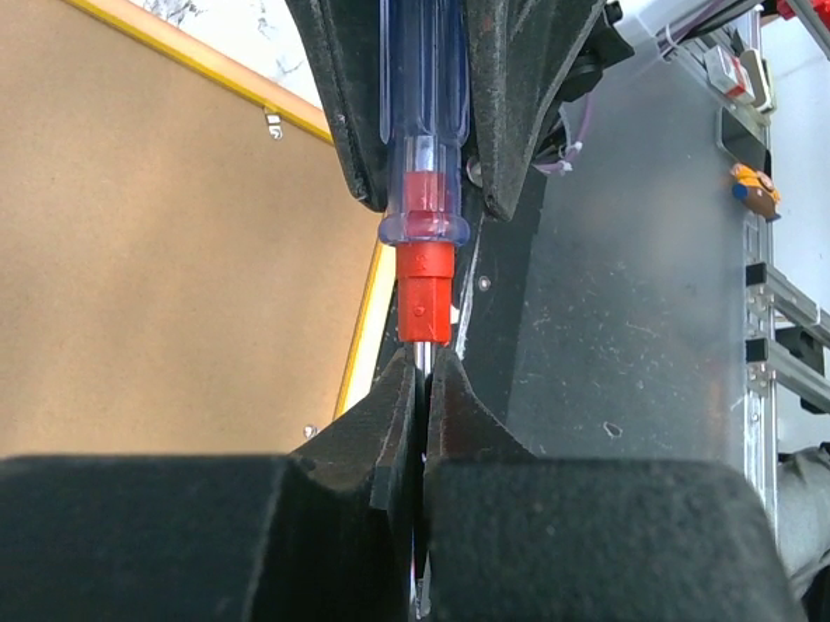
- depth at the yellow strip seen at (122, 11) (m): 0.313
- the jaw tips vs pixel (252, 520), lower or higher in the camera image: higher
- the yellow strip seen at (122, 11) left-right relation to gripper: left
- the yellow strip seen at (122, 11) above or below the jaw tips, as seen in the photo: above
